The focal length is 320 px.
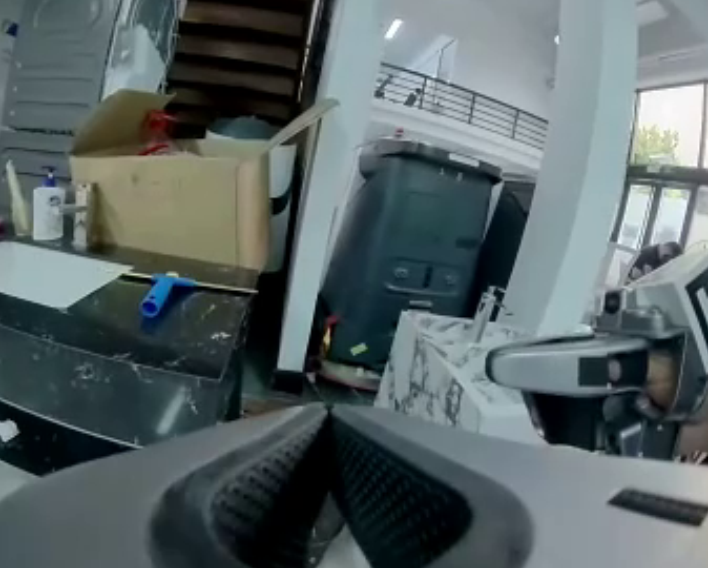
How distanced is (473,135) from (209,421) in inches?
270.35

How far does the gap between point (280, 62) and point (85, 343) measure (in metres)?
2.29

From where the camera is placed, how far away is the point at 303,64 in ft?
6.27

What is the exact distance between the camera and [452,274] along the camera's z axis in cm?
126.5

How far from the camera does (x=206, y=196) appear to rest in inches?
27.81

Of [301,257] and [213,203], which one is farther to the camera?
[301,257]

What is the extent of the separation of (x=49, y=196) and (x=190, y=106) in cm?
221.2

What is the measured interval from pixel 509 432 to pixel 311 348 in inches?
35.48

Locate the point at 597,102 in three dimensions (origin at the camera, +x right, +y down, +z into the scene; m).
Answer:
(0.828, -0.578, 0.827)

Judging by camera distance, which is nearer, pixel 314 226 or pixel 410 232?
pixel 314 226

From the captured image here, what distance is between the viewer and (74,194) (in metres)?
0.64

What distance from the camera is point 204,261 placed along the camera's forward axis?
0.79 metres

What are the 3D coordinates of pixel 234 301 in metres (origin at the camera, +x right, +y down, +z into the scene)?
(-0.236, 0.038, 0.601)

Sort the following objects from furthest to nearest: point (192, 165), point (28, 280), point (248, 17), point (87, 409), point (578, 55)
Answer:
point (248, 17)
point (578, 55)
point (192, 165)
point (28, 280)
point (87, 409)

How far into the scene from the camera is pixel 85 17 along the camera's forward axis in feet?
2.13

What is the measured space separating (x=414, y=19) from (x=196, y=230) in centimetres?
641.1

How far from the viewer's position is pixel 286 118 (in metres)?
2.42

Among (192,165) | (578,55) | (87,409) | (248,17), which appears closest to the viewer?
(87,409)

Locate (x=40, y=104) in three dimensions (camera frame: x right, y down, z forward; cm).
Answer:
(-112.4, -63.3, 71.5)

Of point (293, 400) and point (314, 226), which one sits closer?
point (314, 226)

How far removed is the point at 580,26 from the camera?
834mm

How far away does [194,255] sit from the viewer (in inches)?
30.68

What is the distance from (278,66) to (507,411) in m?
2.41
